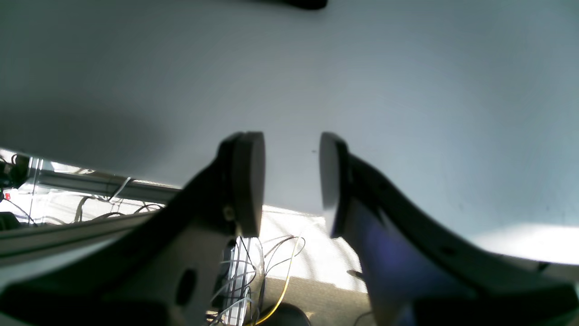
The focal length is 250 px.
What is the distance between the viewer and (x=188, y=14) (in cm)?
18.4

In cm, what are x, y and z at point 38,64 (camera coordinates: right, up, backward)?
(-18.5, 7.3, -17.9)

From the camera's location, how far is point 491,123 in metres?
0.18

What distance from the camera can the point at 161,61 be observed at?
0.593 feet

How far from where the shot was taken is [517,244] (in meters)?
0.17

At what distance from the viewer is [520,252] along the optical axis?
16.9 centimetres

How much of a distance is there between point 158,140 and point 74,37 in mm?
101

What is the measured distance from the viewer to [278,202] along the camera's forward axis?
173mm

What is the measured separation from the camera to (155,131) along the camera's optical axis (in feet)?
0.58

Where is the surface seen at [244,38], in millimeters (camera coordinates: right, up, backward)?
(-34, 92, -183)

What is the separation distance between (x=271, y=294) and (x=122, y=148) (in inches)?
32.76

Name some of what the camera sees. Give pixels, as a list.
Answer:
- t-shirt (302, 3)

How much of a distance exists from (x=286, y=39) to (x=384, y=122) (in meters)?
0.09

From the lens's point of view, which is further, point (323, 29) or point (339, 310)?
point (339, 310)

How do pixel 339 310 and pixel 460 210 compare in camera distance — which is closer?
pixel 460 210

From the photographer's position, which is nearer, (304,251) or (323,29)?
(323,29)

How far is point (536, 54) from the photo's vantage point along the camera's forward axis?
7.05 inches

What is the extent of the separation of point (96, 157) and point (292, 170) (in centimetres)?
14.1
